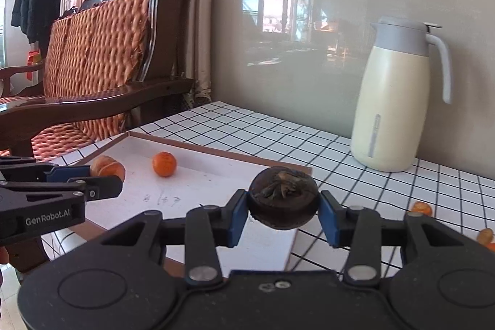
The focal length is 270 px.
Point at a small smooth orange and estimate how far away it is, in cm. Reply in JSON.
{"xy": [164, 163], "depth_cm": 39.5}
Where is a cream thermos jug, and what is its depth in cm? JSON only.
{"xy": [391, 106], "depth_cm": 43.8}
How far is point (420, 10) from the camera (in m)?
0.480
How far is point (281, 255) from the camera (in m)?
0.287
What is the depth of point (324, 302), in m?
0.049
